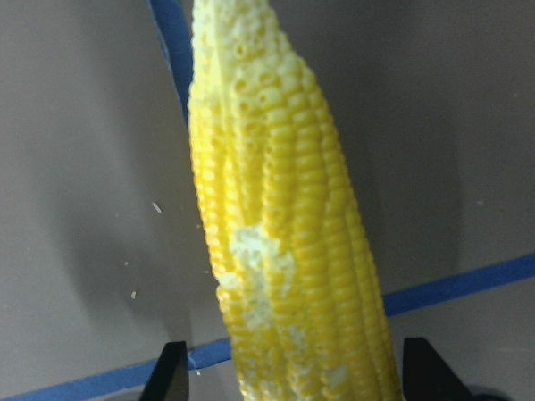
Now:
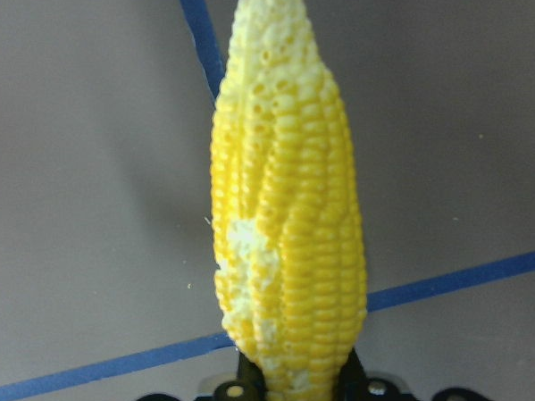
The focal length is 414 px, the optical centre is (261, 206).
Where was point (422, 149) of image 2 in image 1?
[440, 109]
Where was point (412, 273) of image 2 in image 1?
[423, 272]
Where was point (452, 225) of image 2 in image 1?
[475, 210]
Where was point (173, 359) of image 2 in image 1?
[115, 389]
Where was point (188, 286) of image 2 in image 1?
[132, 295]
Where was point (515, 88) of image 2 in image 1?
out of view
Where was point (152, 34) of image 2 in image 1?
out of view
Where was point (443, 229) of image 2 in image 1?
[464, 215]
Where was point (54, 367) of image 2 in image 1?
out of view
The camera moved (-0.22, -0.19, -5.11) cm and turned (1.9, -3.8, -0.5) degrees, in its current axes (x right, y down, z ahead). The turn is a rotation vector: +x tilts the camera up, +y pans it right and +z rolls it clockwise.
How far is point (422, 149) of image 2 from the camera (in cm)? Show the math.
In image 1: (440, 109)
Lens distortion: small
With the camera's turn undone = (440, 109) rotated by (-1.9, 3.8, 0.5) degrees = (473, 122)
Parallax in x = 473 − 422 = 51 px
Pixels from centre = 473 − 261 = 212 px
Depth = (focal length × move right − pixels from centre × move ahead) ÷ parallax = (414 × (-0.22) − 212 × (-5.11)) ÷ 51 = (-91.08 − (-1083.32)) ÷ 51 = 992.24 ÷ 51 = 19.5 cm
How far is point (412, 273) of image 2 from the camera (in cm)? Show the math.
In image 1: (423, 272)
Lens distortion: small
With the camera's turn undone = (423, 272) rotated by (-1.9, 3.8, 0.5) degrees = (456, 290)
Parallax in x = 456 − 412 = 44 px
Pixels from centre = 456 − 261 = 195 px
Depth = (focal length × move right − pixels from centre × move ahead) ÷ parallax = (414 × (-0.22) − 195 × (-5.11)) ÷ 44 = (-91.08 − (-996.45)) ÷ 44 = 905.37 ÷ 44 = 20.6 cm
